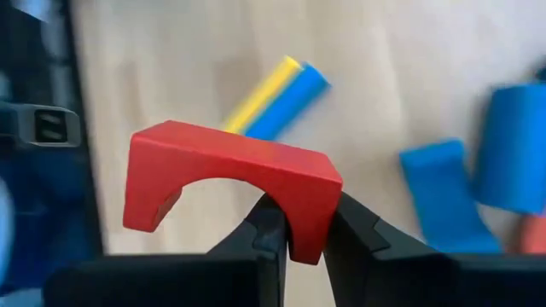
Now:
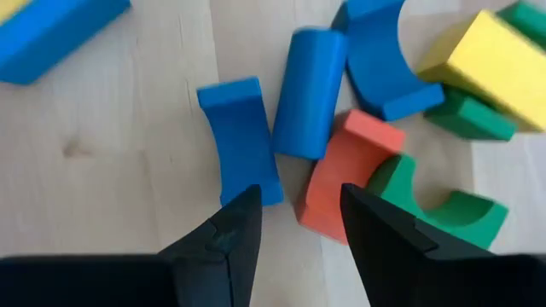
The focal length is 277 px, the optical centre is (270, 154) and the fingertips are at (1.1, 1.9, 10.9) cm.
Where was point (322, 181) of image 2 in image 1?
[541, 235]
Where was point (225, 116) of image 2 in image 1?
[426, 173]
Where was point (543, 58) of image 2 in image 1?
out of view
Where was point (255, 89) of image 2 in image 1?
[458, 148]
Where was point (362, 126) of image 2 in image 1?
out of view
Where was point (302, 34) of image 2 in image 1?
[503, 92]
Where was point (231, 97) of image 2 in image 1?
[434, 158]
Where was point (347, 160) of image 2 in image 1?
out of view
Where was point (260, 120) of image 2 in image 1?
[463, 175]
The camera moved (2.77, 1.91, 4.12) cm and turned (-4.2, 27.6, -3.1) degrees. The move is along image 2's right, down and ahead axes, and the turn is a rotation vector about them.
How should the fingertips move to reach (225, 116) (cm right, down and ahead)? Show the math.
Match in image 1: (426, 173)
Lens distortion: small
With the camera's turn undone = (426, 173) rotated by (4.2, -27.6, 3.1) degrees = (278, 155)
Disparity in x = 278 - 225 = 53 px
Pixels from centre = 278 - 270 = 8 px
Depth = (focal length * move right - pixels from centre * move ahead) / disparity = (277 * 2.77 - 8 * 4.12) / 53 = (767.29 - 32.96) / 53 = 734.33 / 53 = 13.9 cm
Right of the camera = (x - centre x) * depth / focal length = (225 - 270) * 13.9 / 277 = -2.3 cm
Down from the camera = (y - centre y) * depth / focal length = (116 - 154) * 13.9 / 277 = -1.9 cm
Offset = (right, down, depth) - fingertips = (-2.3, -1.9, 13.9) - (1.1, 1.9, 10.9) = (-3.4, -3.8, 3.0) cm
Between the fingers? no
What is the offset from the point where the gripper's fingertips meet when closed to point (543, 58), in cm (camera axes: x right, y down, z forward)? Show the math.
Match in image 1: out of view, so can't triangulate
Estimated depth ~ 12.8 cm
Right of the camera = (x - centre x) * depth / focal length = (543 - 270) * 12.8 / 277 = 12.6 cm
Down from the camera = (y - centre y) * depth / focal length = (58 - 154) * 12.8 / 277 = -4.4 cm
Offset = (right, down, depth) - fingertips = (12.6, -4.4, 12.8) - (1.1, 1.9, 10.9) = (11.5, -6.3, 1.9) cm
Between the fingers? no
